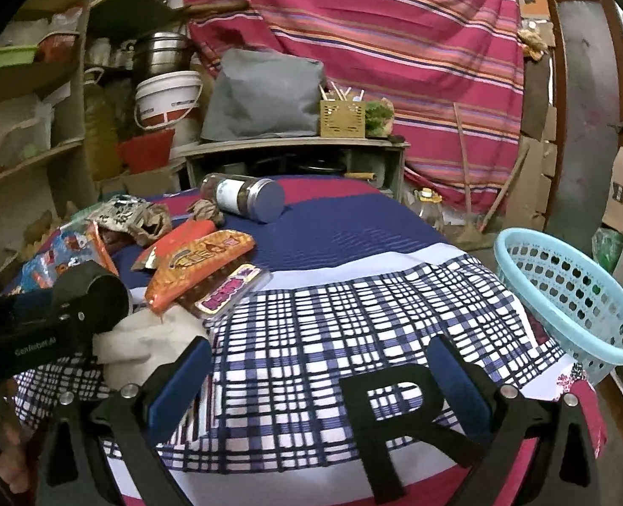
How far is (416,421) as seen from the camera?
11.0cm

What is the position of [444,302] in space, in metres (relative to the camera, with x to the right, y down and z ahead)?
(0.104, 0.038, 0.183)

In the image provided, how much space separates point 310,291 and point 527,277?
34.3 cm

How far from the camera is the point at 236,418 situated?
118 millimetres

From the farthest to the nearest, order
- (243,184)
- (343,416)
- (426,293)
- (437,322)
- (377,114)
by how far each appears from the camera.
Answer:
(377,114) → (243,184) → (426,293) → (437,322) → (343,416)

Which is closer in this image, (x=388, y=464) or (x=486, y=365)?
(x=388, y=464)

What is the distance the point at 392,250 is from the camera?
26.2 cm

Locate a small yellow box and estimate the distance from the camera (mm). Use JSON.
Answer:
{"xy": [343, 118], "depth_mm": 786}

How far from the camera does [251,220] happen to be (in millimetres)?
351

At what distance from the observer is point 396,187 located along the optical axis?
0.87 metres

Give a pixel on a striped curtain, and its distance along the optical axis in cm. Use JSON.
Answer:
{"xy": [402, 45], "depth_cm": 90.6}

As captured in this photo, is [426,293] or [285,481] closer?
[285,481]

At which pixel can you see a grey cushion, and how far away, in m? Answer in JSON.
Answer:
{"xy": [262, 96], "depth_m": 0.774}

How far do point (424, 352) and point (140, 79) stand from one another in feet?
4.14

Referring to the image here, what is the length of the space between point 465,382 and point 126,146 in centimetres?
99.0

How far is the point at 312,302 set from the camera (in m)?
0.20

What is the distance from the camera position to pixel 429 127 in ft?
3.77

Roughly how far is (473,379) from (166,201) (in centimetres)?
51.0

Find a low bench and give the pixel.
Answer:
[292, 145]

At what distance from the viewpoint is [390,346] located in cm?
15.7

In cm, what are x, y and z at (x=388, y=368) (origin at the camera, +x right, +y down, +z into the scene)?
(4.7, 7.0, 14.3)
